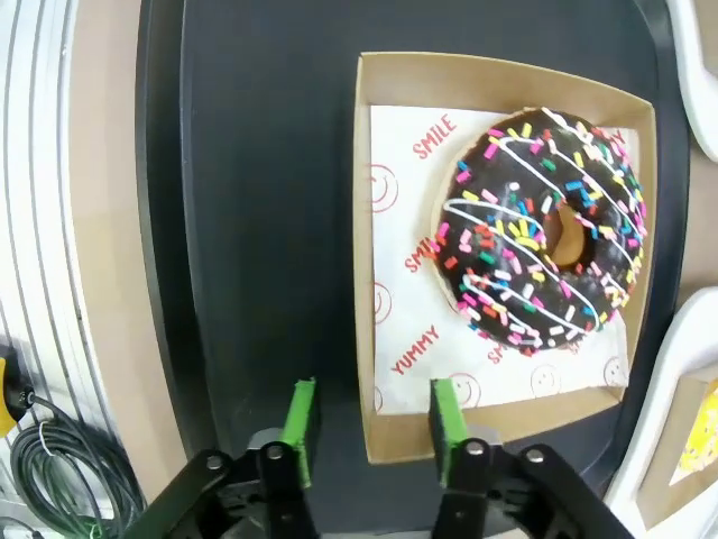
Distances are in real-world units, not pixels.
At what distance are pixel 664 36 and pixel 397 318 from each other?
0.717 feet

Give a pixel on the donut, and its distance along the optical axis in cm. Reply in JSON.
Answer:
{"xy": [544, 243], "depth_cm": 12.2}

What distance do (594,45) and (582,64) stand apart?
0.052 feet

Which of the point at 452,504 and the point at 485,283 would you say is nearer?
the point at 452,504

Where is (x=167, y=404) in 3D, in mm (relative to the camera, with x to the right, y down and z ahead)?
(-85, 56, 160)

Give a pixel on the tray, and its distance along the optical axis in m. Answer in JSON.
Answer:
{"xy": [264, 202], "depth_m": 0.150}

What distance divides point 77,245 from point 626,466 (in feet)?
1.131

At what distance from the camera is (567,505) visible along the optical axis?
75 mm

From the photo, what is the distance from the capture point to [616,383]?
151mm

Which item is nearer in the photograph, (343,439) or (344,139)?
(344,139)

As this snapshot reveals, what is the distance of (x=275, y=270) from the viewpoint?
0.157 m

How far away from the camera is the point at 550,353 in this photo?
155mm

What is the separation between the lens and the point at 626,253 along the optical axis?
0.436 ft

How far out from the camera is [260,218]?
5.95 inches

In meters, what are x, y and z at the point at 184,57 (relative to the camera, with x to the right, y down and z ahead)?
(-0.067, -0.085, 0.130)

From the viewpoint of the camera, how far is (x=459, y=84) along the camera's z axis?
0.116 meters

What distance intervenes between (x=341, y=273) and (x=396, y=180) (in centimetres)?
4.3

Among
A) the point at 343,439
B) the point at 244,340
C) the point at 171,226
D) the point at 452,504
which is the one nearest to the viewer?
the point at 452,504

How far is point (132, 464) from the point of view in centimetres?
16.5
